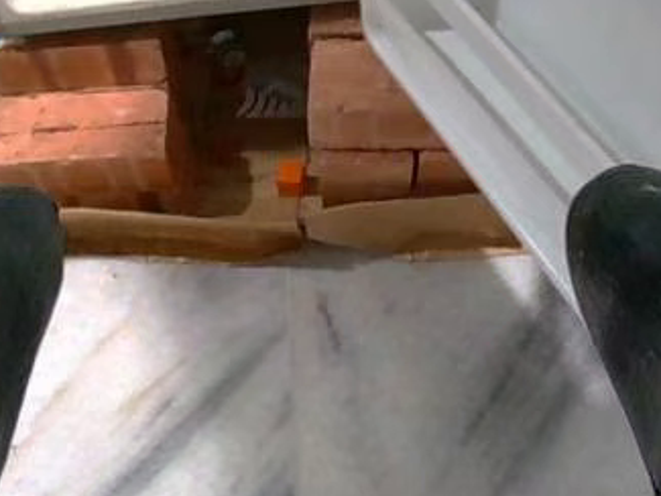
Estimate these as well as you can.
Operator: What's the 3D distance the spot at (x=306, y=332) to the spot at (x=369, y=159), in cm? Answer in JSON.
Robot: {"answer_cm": 18.5}
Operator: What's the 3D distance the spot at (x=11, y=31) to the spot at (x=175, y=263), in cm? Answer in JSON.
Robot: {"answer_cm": 29.2}
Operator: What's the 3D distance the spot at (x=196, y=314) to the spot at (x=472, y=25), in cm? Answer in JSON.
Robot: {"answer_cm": 45.3}
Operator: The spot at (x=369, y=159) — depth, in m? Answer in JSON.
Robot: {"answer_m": 0.795}
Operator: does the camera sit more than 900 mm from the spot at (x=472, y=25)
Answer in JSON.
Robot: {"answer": false}
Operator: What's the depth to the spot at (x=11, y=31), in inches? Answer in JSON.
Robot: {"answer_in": 30.2}
